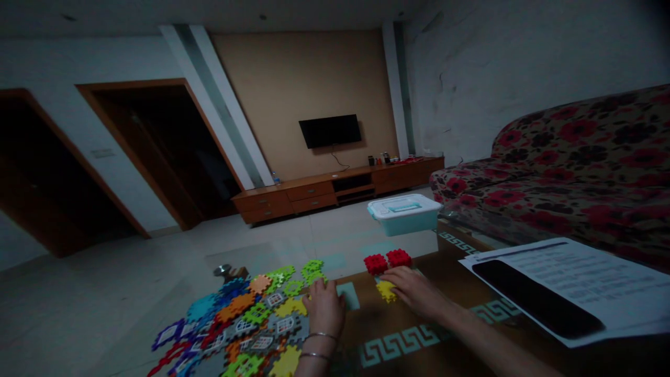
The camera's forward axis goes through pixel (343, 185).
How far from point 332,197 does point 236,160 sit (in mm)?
1284

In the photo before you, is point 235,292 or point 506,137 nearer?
point 235,292

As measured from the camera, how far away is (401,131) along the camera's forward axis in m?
2.48

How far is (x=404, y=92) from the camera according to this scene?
219.9 centimetres

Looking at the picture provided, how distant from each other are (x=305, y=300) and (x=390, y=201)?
0.52 m

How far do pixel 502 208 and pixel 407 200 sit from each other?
0.59 metres

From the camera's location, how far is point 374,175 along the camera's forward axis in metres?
2.03

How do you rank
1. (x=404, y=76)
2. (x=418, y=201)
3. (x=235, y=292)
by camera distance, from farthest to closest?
(x=404, y=76) > (x=418, y=201) > (x=235, y=292)

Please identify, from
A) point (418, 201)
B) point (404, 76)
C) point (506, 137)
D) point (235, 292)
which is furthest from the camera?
point (404, 76)

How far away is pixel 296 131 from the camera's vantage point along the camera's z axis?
6.631 ft

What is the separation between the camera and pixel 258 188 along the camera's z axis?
2238 mm

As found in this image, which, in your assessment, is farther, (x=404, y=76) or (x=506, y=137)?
(x=404, y=76)

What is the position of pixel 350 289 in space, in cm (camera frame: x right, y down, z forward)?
(1.8, 35.6, 42.9)

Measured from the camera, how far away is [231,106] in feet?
5.63

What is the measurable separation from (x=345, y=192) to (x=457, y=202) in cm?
116.6

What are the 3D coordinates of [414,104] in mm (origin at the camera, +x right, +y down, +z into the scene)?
(966, -1455, 2256)

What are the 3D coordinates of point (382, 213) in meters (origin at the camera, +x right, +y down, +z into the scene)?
(0.142, 0.135, 0.610)

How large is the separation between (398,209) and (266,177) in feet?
6.46

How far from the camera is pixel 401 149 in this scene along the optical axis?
2.54 m

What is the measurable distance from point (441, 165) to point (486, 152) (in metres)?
0.56

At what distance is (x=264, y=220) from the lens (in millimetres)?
1919

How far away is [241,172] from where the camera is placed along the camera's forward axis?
2035 millimetres
